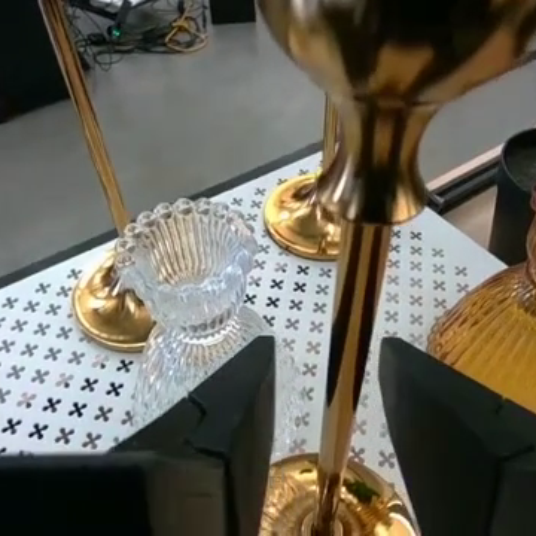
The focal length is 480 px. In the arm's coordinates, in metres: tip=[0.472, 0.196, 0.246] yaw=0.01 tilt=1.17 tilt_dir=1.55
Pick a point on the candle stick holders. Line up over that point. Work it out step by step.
Candle stick holders: pixel (355, 283)
Going straight down, the gripper lands at: (302, 497)
Offset right in the image ~ -0.002 m
Offset up in the image ~ -0.013 m, ignoring height (the point only appears above the landing spot because of the viewpoint)
Image right, in the arm's axes = (cos(yaw), sin(yaw)) = (cos(0.01), sin(0.01)) = (1.000, 0.010)
Image up, in the arm's axes = (-sin(yaw), cos(yaw)) = (-0.010, 1.000)
Move = offset right * image right + offset up * image up = -0.002 * (1.000, 0.010) + (-0.013) * (-0.010, 1.000) = (-0.002, -0.013) m
Target = tip + move = (0.472, 0.196) + (-0.002, -0.013) = (0.470, 0.183) m
Distance to move = sqrt((-0.002)**2 + (-0.013)**2) = 0.013 m
Already lined up (within 0.02 m)? 0.013 < 0.02, so yes
